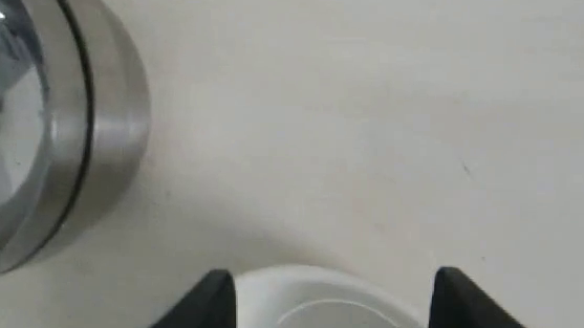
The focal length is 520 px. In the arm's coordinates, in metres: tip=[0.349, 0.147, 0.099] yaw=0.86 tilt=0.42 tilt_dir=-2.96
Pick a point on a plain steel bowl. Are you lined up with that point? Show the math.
Plain steel bowl: at (73, 82)
Where the gripper would land: (408, 224)
Error right in the image: about -0.106 m
Error up in the image: about 0.054 m
Image right, in the arm's axes = (cos(yaw), sin(yaw)) = (cos(0.86), sin(0.86)) = (0.652, 0.758)
Image up, in the arm's axes = (-sin(yaw), cos(yaw)) = (-0.758, 0.652)
Move = error right * image right + error up * image up = -0.106 * (0.652, 0.758) + 0.054 * (-0.758, 0.652) = (-0.110, -0.045) m
Goal = tip + move = (0.349, 0.147) + (-0.110, -0.045) = (0.239, 0.102) m
Length of the move = sqrt((-0.110)^2 + (-0.045)^2) = 0.119 m
Lined up (within 0.02 m)? 0.119 >= 0.02, so no
